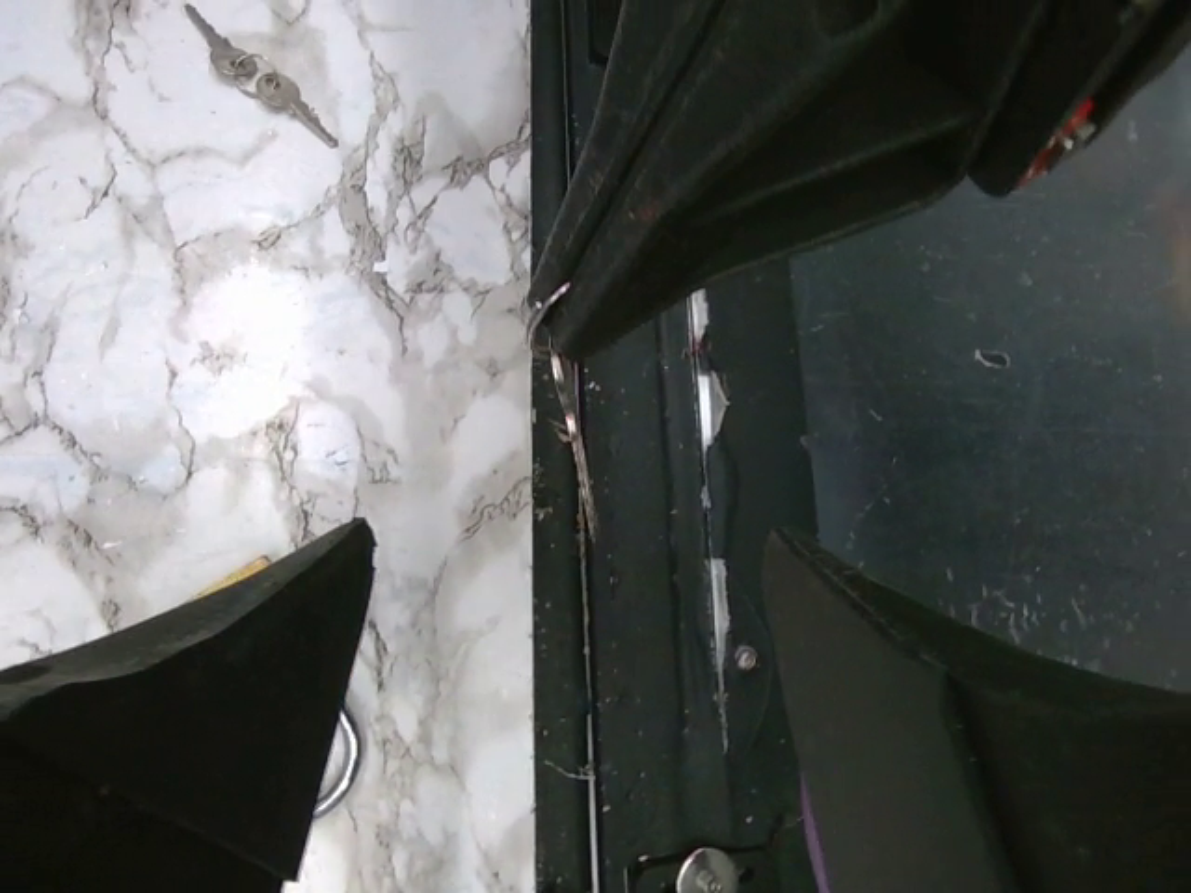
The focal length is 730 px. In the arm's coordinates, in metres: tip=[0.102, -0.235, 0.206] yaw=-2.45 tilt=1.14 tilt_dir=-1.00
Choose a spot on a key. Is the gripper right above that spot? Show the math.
Key: pixel (280, 92)
Spot straight below the gripper: (476, 600)
Offset right in the image ≈ -0.105 m
Offset up in the image ≈ 0.238 m
Image right, in the arm's axes = (cos(yaw), sin(yaw)) = (cos(-2.45), sin(-2.45)) = (-0.770, -0.638)
Image up, in the arm's axes = (-sin(yaw), cos(yaw)) = (0.638, -0.770)
Move = offset right * image right + offset up * image up = -0.105 * (-0.770, -0.638) + 0.238 * (0.638, -0.770) = (0.233, -0.116) m
New position = tip + move = (0.102, -0.235) + (0.233, -0.116) = (0.335, -0.351) m
Distance to move = sqrt(0.233^2 + (-0.116)^2) = 0.260 m
Lined up (within 0.02 m)? 0.260 >= 0.02, so no
